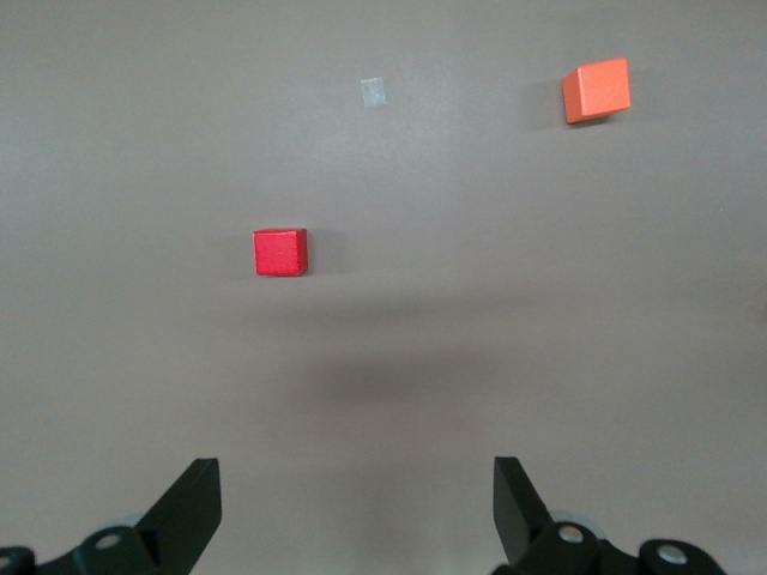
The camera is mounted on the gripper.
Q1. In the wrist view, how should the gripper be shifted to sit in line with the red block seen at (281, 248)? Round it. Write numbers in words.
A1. eleven centimetres to the left; eight centimetres up

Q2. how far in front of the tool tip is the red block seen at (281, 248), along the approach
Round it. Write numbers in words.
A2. thirty-five centimetres

